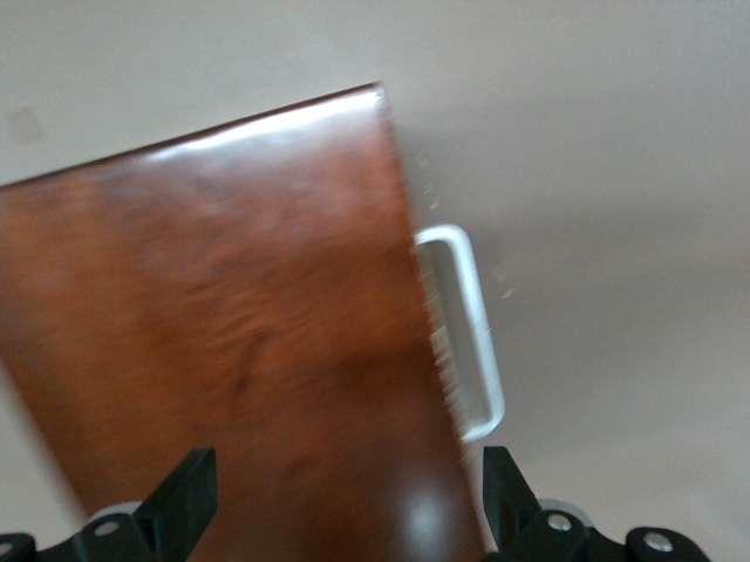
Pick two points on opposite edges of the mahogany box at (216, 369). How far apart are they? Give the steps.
Physical span ≈ 24.9 cm
Endpoints: (28, 411), (429, 322)
Span in pixels = √((429 - 28)² + (411 - 322)²) = 411 px
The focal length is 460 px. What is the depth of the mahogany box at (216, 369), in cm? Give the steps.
Distance from the camera = focal length × physical span / span in pixels = 460 × 24.9 / 411 = 27.9 cm
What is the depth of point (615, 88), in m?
0.43
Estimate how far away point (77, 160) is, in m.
0.44
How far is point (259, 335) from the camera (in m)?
0.26
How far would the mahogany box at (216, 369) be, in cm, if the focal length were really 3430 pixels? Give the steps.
Distance from the camera = focal length × physical span / span in pixels = 3430 × 24.9 / 411 = 207.8 cm
